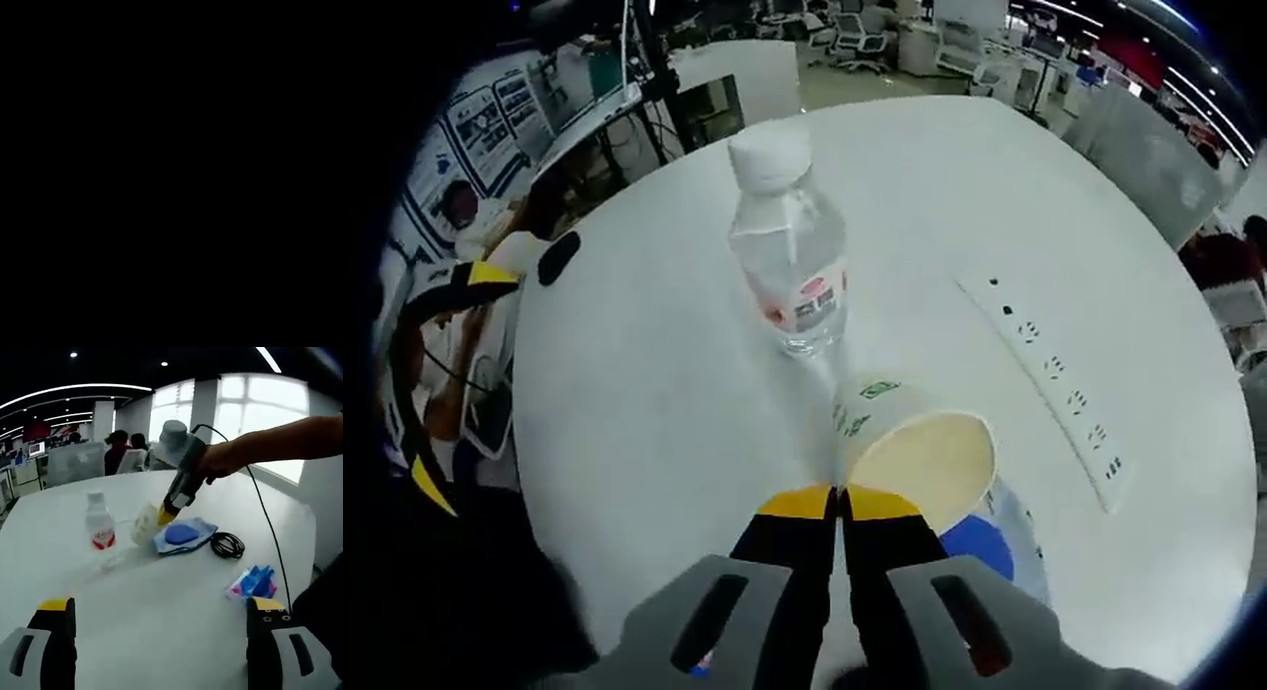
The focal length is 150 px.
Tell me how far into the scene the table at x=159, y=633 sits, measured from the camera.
7.9 inches
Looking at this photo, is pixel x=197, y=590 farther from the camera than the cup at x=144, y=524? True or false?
false
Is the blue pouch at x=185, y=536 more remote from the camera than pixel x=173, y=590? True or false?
true
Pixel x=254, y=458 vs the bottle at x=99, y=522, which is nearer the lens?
pixel x=254, y=458
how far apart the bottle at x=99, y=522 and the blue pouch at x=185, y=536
9.7 inches
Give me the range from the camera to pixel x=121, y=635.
7.4 inches
